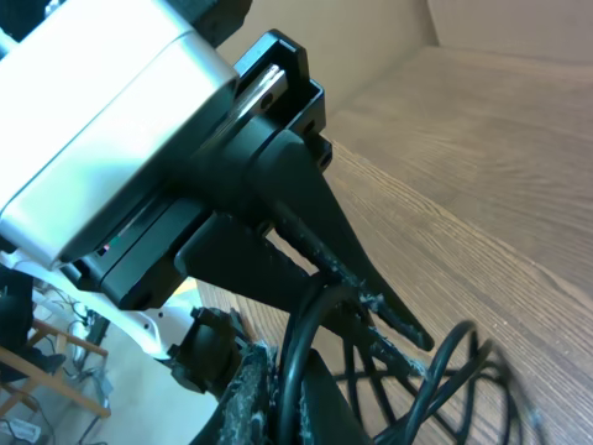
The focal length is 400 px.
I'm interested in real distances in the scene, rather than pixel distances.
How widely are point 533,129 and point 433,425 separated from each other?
0.496m

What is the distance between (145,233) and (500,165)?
637mm

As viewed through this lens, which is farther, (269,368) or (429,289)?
(429,289)

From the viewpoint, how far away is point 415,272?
0.566 meters

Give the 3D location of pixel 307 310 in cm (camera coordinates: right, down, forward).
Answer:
(0.3, 2.2, 10.2)

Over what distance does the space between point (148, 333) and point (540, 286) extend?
0.448 metres

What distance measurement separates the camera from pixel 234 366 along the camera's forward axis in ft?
1.631

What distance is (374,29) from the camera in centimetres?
99.8

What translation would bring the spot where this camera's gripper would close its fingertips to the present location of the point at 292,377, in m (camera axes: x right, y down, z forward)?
(0.000, -0.003, -0.015)

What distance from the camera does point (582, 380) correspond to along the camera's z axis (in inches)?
15.09

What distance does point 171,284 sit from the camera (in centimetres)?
12.7

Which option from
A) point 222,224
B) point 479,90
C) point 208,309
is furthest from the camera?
point 479,90

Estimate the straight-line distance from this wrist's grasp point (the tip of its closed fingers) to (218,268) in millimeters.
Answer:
35

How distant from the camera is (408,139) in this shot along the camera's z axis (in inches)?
31.42

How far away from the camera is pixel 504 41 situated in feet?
2.711

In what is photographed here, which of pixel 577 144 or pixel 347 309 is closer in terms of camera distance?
pixel 347 309

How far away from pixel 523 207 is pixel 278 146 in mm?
544

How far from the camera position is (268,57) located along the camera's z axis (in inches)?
5.05

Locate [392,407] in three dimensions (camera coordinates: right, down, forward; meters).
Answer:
(0.108, 0.208, 0.450)

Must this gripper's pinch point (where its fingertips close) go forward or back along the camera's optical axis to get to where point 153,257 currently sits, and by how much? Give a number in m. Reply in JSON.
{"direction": "forward", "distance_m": 0.017}

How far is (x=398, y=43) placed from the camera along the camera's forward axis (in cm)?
103.8

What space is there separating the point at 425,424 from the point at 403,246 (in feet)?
0.848

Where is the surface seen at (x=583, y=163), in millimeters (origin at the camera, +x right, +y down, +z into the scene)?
(400, -82, 553)

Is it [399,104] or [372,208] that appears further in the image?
[399,104]

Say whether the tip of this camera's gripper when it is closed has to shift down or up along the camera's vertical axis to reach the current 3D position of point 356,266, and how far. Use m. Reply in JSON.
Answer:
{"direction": "up", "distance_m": 0.021}

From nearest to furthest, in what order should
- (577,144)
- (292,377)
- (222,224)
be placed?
1. (292,377)
2. (222,224)
3. (577,144)
